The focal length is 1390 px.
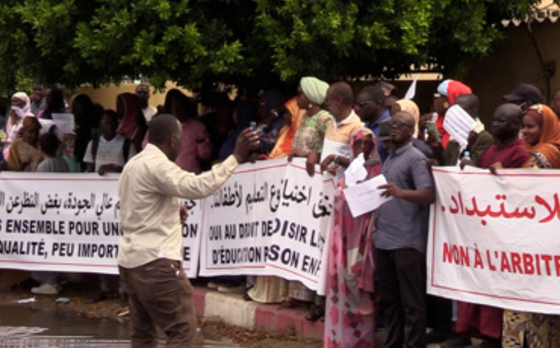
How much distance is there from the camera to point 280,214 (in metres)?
12.2

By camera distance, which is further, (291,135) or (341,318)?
(291,135)

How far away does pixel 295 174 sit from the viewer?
39.3ft

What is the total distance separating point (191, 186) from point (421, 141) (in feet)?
8.79

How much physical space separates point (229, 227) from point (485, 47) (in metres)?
3.29

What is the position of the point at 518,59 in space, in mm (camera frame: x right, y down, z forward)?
(2814, -1349, 16407)

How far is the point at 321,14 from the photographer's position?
13118 millimetres

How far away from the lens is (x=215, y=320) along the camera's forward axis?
43.1ft

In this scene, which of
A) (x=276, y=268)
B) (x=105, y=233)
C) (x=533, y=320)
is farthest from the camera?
(x=105, y=233)

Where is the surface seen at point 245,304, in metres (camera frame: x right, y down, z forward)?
(-0.31, 1.19, 12.67)

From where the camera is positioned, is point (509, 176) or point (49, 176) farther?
point (49, 176)

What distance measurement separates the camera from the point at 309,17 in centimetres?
1331

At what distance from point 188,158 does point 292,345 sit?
3077 millimetres

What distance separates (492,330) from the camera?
986 cm

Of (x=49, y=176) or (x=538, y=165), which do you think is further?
(x=49, y=176)

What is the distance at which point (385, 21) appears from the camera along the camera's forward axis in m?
13.5

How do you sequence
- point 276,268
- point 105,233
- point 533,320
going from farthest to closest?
point 105,233
point 276,268
point 533,320

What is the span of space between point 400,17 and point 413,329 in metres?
4.22

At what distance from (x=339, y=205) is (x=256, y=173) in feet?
6.51

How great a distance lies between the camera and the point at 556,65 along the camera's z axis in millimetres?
15910

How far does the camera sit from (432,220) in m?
10.4

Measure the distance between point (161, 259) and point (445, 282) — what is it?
8.35ft

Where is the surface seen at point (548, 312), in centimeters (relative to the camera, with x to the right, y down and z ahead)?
(178, 92, 918)
